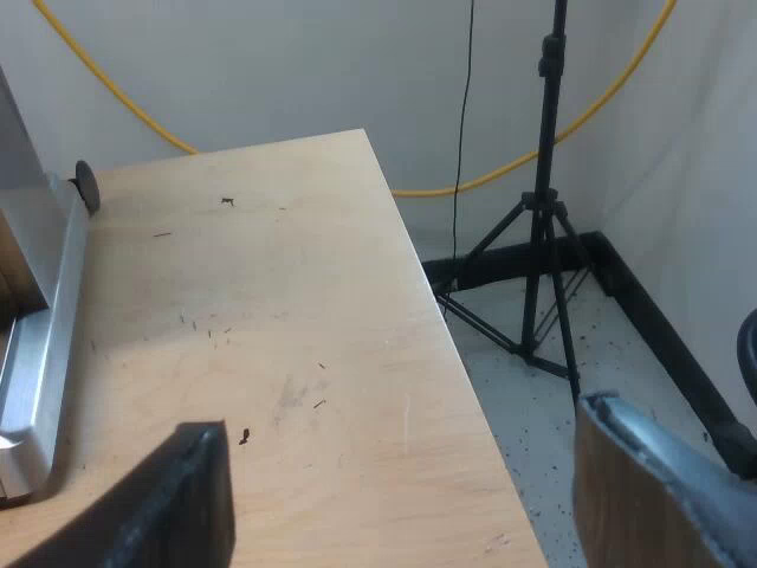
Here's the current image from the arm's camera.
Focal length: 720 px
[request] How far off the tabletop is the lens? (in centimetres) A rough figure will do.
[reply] 39
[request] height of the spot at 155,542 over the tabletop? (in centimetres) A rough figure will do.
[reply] 32
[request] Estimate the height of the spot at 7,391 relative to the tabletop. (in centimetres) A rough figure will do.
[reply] 5
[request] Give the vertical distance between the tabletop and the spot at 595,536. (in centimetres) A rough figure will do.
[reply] 29
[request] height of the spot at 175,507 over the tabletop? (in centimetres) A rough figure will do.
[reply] 32
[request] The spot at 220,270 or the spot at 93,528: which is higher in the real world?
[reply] spot at 93,528
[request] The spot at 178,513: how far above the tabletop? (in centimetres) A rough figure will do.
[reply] 31
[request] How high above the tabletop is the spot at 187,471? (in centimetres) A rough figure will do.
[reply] 32
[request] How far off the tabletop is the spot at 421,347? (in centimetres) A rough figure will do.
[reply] 0
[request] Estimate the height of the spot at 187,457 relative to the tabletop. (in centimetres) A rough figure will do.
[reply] 31
